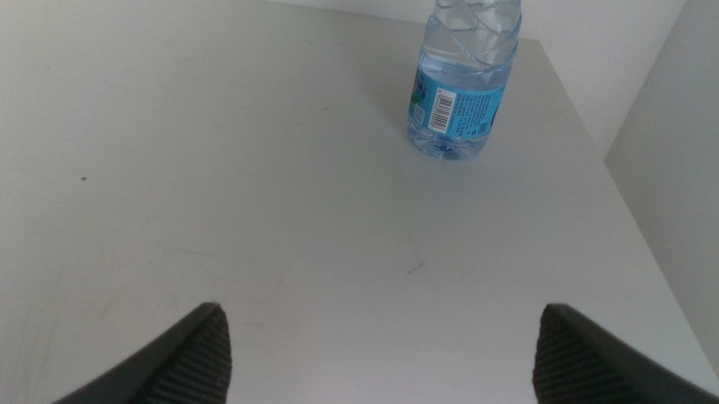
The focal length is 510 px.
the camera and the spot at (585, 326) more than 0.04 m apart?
yep
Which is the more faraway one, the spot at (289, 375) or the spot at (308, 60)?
spot at (308, 60)
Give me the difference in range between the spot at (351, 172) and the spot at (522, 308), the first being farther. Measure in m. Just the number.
0.073
